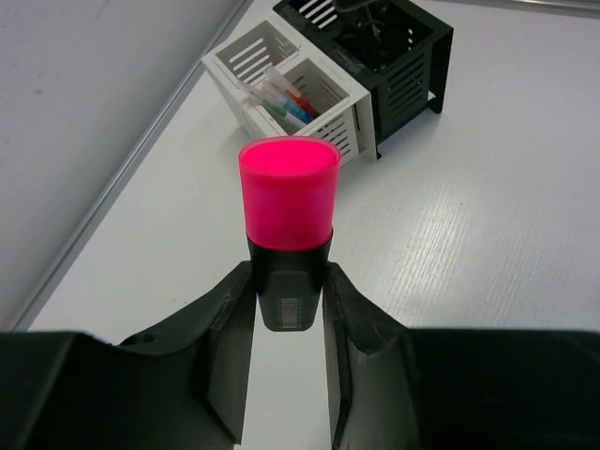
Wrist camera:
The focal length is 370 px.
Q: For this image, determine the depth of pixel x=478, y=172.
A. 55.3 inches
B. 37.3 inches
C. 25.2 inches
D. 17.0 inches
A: D
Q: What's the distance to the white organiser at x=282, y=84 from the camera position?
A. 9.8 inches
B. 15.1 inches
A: B
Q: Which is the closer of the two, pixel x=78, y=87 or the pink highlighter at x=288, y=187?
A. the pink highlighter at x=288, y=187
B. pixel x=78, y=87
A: A
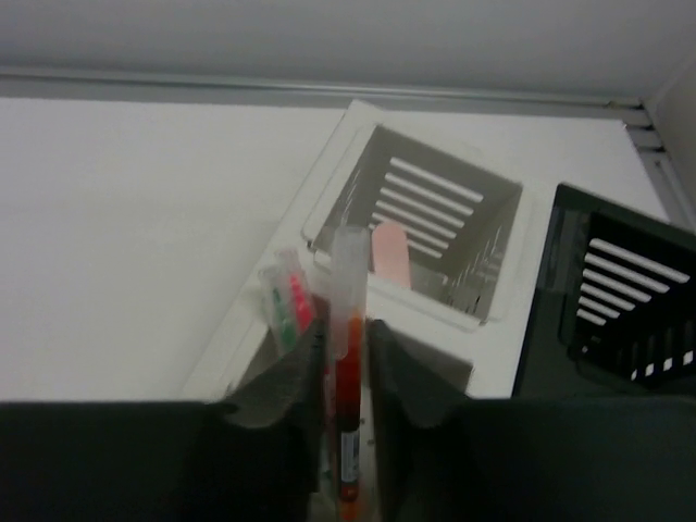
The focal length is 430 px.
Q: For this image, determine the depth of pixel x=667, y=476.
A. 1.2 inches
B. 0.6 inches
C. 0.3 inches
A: A
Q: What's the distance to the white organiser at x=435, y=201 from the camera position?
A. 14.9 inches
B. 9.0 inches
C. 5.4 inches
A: B
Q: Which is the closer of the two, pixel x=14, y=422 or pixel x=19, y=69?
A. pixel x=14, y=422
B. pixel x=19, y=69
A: A
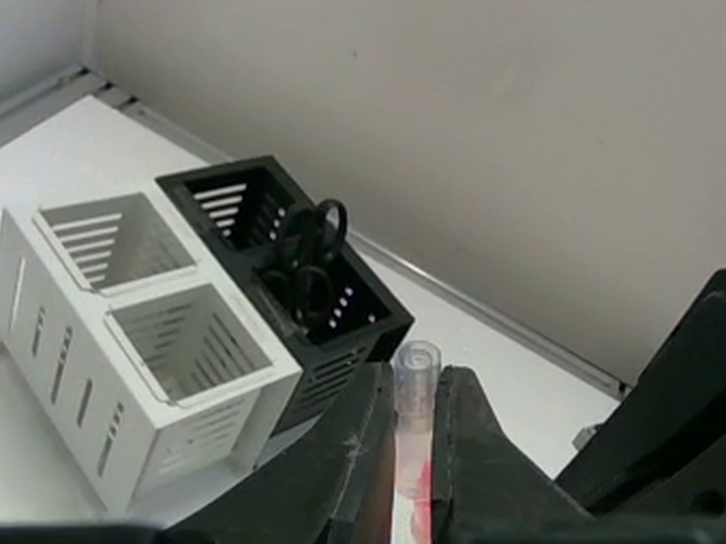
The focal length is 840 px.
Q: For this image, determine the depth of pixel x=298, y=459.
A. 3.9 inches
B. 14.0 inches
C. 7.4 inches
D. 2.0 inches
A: A
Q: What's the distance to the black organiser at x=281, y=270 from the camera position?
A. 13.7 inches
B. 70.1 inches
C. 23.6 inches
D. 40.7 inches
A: C
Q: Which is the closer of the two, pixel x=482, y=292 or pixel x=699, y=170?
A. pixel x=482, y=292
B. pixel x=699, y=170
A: B
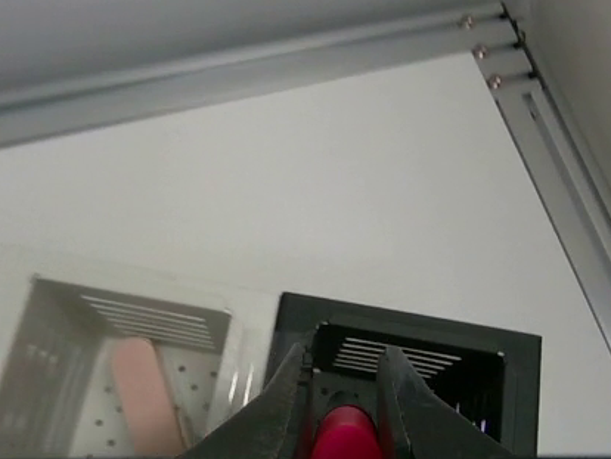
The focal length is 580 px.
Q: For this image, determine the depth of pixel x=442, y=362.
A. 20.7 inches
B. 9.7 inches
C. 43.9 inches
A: B
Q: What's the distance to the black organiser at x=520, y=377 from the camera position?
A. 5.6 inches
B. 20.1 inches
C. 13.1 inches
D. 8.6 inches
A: D
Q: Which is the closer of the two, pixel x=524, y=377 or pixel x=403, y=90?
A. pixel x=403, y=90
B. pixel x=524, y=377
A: B
